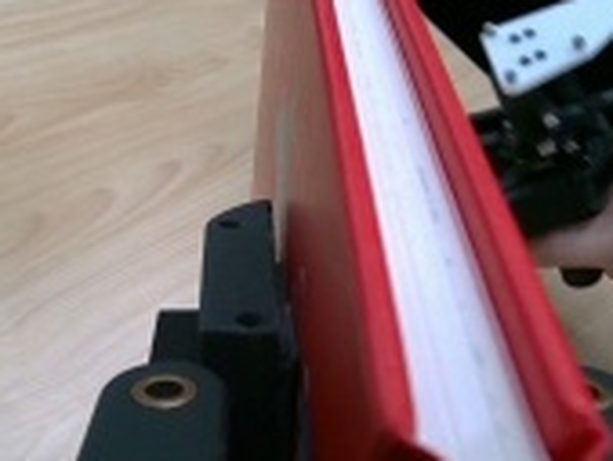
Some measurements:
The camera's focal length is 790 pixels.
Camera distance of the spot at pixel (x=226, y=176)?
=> 0.454 m
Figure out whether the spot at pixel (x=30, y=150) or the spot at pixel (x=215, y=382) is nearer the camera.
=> the spot at pixel (x=215, y=382)
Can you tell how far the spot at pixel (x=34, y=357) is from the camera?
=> 0.326 m
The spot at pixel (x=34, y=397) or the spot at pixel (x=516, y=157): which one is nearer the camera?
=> the spot at pixel (x=34, y=397)
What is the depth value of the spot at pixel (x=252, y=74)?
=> 0.525 m
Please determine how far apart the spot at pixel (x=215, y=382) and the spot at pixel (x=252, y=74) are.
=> 0.462 m
